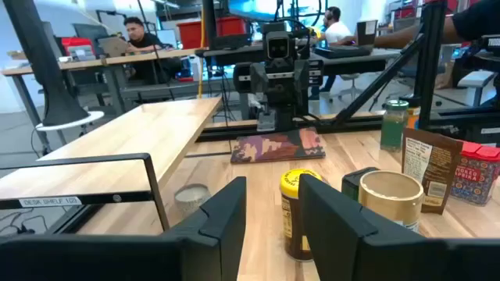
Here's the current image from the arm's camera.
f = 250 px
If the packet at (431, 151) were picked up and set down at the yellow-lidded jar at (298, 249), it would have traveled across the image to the left.
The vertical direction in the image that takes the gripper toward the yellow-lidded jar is down.
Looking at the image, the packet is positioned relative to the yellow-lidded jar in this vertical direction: up.
